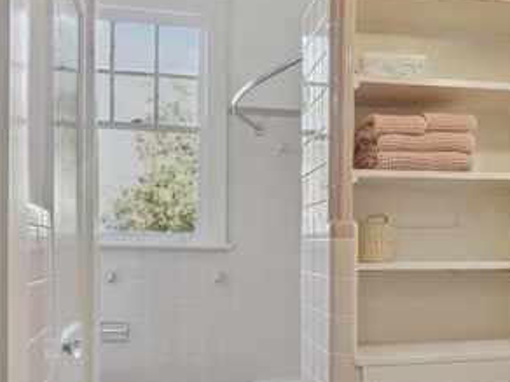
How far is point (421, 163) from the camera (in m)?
1.811
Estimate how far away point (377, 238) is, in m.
1.838
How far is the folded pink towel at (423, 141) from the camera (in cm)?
181.4
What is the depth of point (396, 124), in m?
1.796
